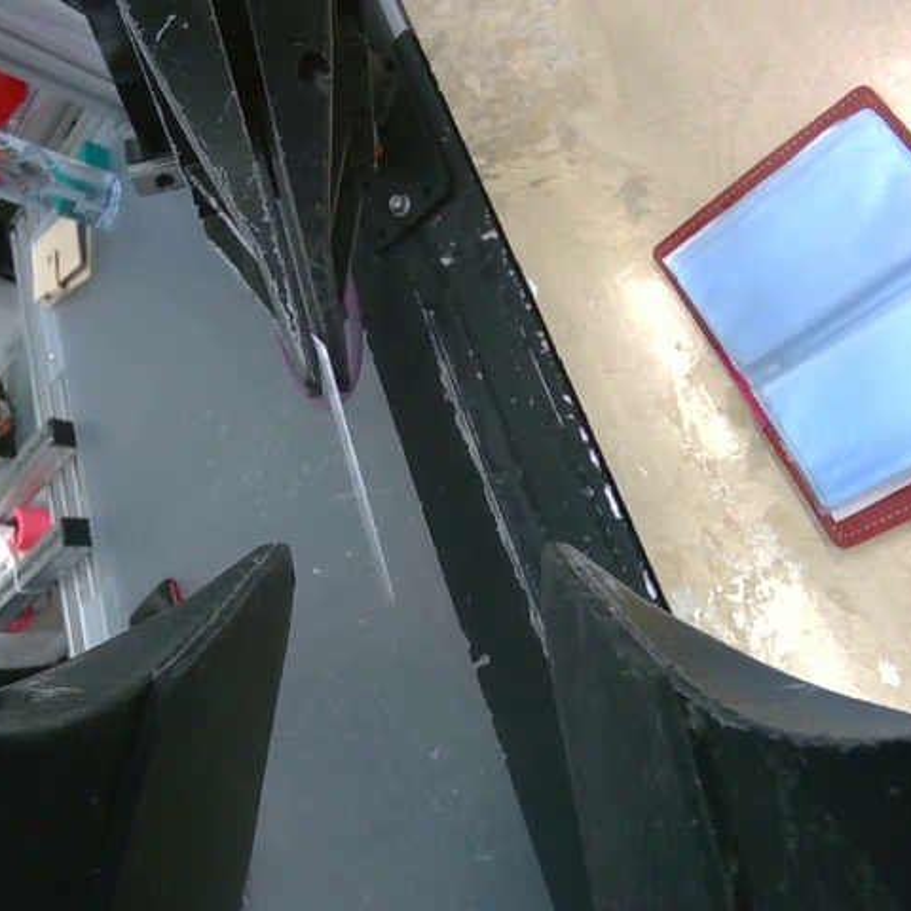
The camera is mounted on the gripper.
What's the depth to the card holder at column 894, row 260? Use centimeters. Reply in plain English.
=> Around 27.8 cm.
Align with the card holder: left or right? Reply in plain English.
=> Right, as far as I can tell.
